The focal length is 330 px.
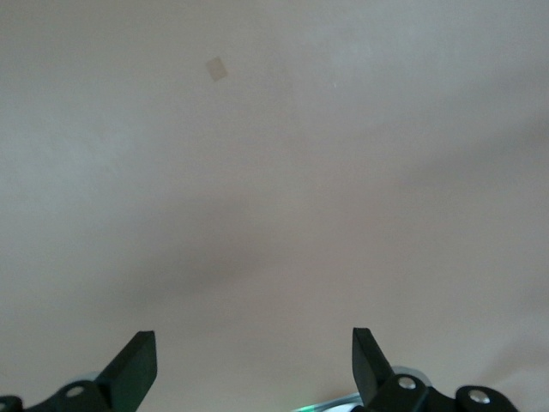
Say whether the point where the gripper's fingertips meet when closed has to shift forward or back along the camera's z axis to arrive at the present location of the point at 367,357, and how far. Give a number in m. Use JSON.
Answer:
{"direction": "back", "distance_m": 0.042}

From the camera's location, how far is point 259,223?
1.806ft

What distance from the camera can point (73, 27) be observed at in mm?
471

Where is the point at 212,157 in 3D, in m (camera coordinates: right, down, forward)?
(-0.102, -0.082, 0.521)

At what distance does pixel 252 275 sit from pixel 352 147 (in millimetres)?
271

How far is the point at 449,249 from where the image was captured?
0.562 metres

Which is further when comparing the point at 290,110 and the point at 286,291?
the point at 286,291

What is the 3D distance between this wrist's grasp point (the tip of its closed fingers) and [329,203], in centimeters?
39.6

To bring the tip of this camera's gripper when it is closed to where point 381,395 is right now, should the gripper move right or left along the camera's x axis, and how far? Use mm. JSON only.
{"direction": "right", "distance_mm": 42}

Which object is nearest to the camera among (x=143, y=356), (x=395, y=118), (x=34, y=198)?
(x=143, y=356)

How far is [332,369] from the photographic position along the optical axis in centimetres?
63.0

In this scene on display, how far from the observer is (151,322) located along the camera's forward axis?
1.973ft

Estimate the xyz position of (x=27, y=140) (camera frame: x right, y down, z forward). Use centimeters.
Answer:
(-38.8, -10.8, 51.3)

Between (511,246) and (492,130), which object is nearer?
(492,130)

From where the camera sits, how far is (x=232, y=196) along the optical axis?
1.767 ft

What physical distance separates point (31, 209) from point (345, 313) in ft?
1.846

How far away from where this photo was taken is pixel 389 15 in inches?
18.35

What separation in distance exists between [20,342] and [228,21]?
2.200 ft

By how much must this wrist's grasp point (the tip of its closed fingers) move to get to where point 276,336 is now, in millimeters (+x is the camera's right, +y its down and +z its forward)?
(9, 171, 445)

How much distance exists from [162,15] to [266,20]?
5.79 inches

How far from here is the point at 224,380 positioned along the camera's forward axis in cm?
63.6

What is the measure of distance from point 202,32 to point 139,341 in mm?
459

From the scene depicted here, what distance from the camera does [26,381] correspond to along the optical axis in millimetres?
634

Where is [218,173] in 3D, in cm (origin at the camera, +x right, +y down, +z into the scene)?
(-9.3, -5.7, 52.8)

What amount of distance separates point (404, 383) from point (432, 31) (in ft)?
1.689

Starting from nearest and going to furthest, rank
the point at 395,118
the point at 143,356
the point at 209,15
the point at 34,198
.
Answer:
the point at 143,356
the point at 209,15
the point at 395,118
the point at 34,198

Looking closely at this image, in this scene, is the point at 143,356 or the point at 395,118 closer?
the point at 143,356
